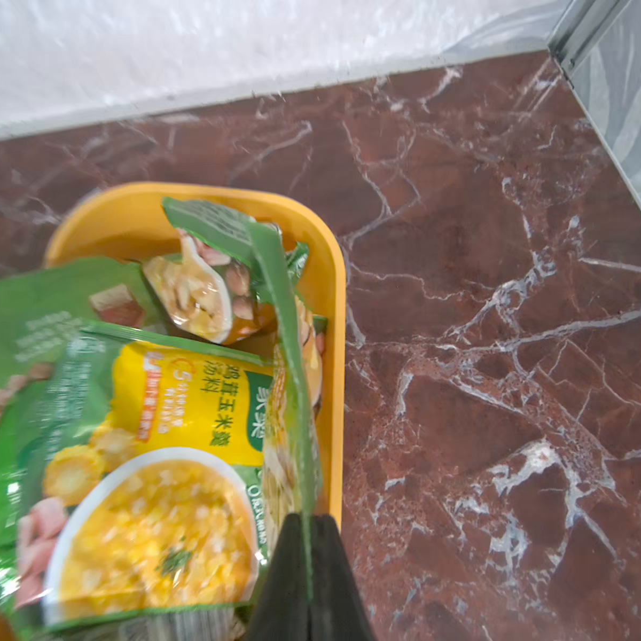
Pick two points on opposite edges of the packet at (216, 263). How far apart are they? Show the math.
Actual size ≈ 7.2 cm
Edge pixels: (196, 335), (232, 209)
Size in pixels = sqrt((232 - 196)^2 + (335 - 209)^2) = 131 px
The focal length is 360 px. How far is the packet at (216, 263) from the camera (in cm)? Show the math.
Depth = focal length * actual size / size in pixels = 360 * 7.2 / 131 = 19.8 cm
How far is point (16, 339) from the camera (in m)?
0.173
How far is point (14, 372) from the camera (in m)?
0.170
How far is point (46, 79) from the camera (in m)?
0.298
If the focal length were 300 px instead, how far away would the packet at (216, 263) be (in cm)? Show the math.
Depth = focal length * actual size / size in pixels = 300 * 7.2 / 131 = 16.5 cm
